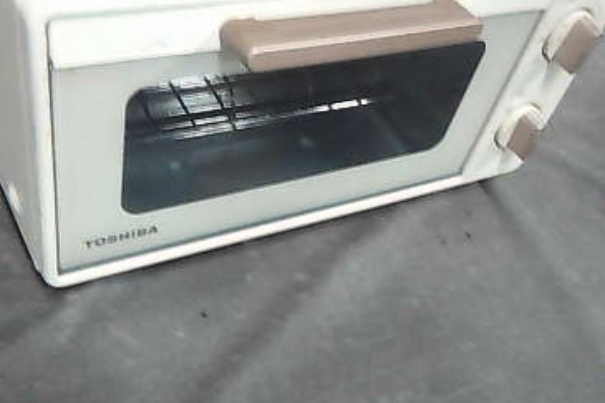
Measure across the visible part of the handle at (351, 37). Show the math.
Real size ≈ 2.2 cm
Edge pixels: (349, 14), (353, 59)
Size in the image = √((353 − 349)² + (59 − 14)²) = 45 px
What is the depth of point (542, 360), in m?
0.503
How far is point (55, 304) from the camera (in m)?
0.435
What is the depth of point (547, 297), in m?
0.543
